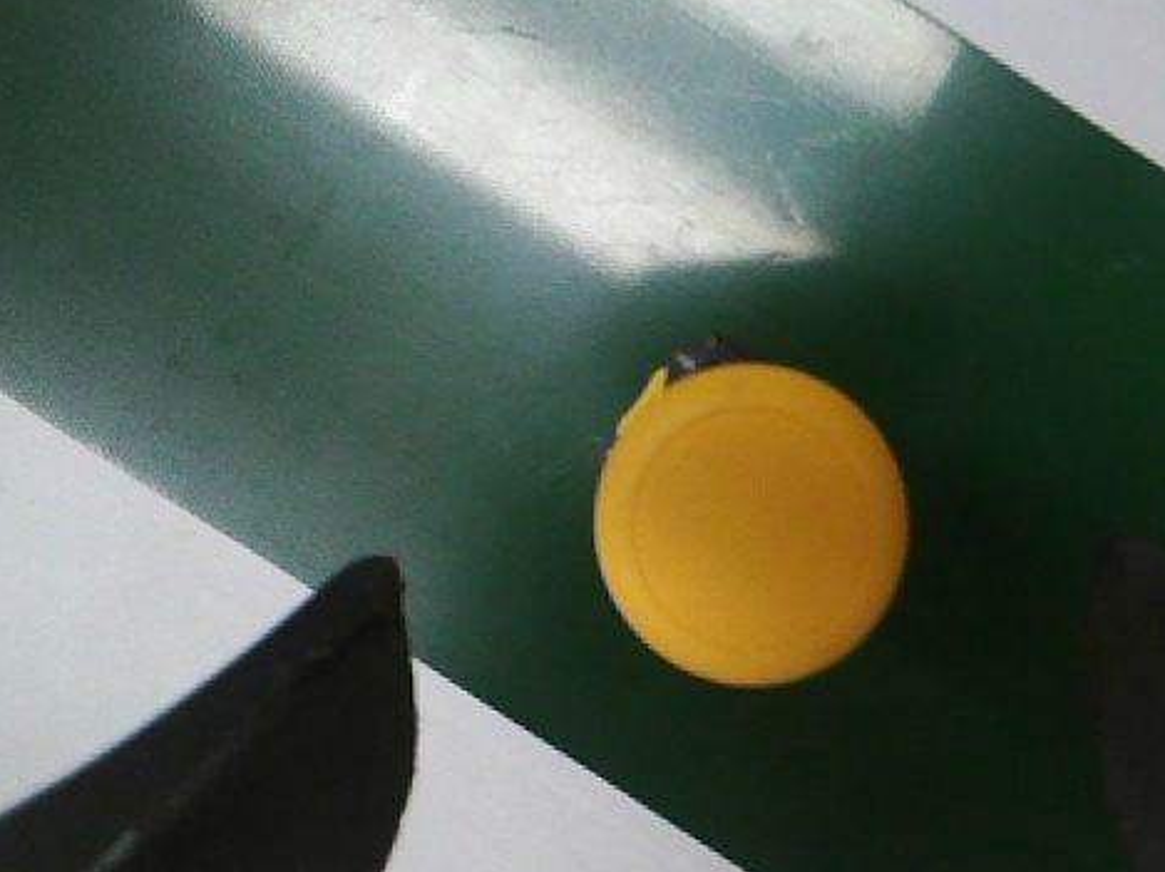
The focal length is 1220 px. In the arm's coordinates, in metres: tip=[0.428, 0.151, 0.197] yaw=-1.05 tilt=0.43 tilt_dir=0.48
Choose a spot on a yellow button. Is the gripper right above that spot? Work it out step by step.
Yellow button: pixel (753, 525)
Spot straight below the gripper: (767, 592)
Error right in the image ≈ -0.001 m
Error up in the image ≈ 0.008 m
Image right, in the arm's axes = (cos(yaw), sin(yaw)) = (cos(-1.05), sin(-1.05)) = (0.498, -0.867)
Image up, in the arm's axes = (-sin(yaw), cos(yaw)) = (0.867, 0.498)
Move = error right * image right + error up * image up = -0.001 * (0.498, -0.867) + 0.008 * (0.867, 0.498) = (0.006, 0.005) m
New position = tip + move = (0.428, 0.151) + (0.006, 0.005) = (0.434, 0.156) m
Distance to move = sqrt(0.006^2 + 0.005^2) = 0.008 m
Lined up (within 0.02 m)? 0.008 < 0.02, so yes
